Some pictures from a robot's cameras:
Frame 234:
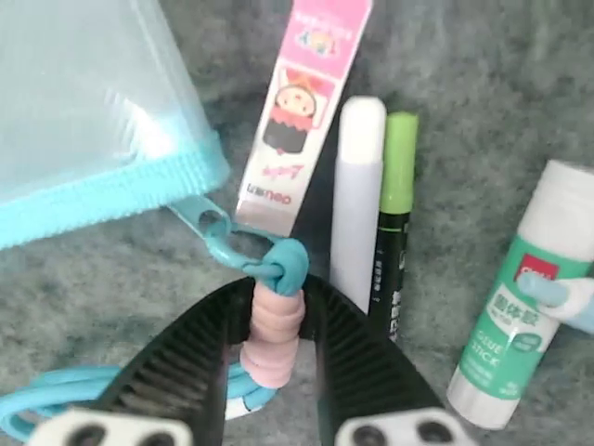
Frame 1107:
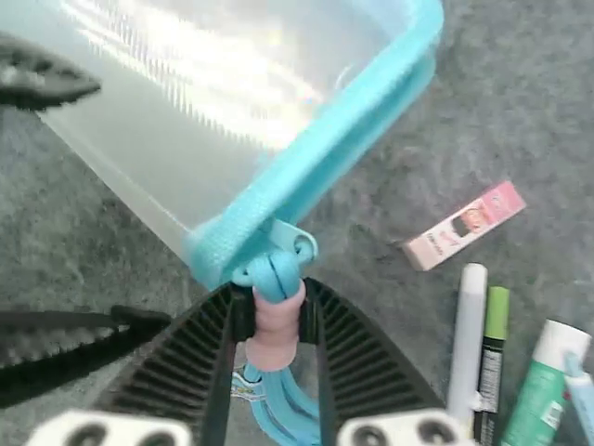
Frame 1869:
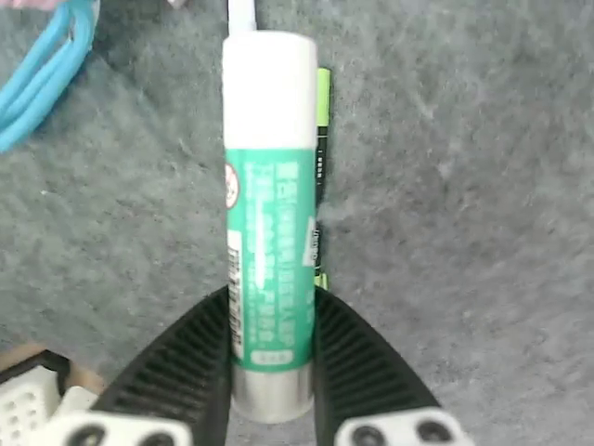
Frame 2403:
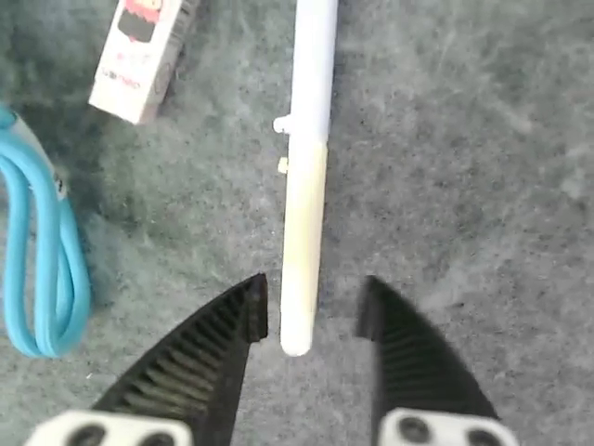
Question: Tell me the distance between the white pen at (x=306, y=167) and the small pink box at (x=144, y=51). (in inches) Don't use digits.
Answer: two inches

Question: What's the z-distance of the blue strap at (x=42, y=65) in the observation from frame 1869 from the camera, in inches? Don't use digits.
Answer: seven inches

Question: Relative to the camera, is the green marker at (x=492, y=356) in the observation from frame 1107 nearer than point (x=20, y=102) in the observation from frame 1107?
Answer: no

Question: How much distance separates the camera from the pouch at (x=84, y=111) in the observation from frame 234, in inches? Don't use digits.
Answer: four inches

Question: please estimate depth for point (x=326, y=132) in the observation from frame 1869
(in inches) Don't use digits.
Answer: eight inches

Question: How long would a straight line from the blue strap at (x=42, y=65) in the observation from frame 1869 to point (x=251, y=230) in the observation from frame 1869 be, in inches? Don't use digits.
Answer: five inches

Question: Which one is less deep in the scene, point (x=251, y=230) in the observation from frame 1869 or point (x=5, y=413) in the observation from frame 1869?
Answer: point (x=251, y=230) in the observation from frame 1869

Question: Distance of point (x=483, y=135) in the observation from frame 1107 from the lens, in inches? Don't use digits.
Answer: nine inches

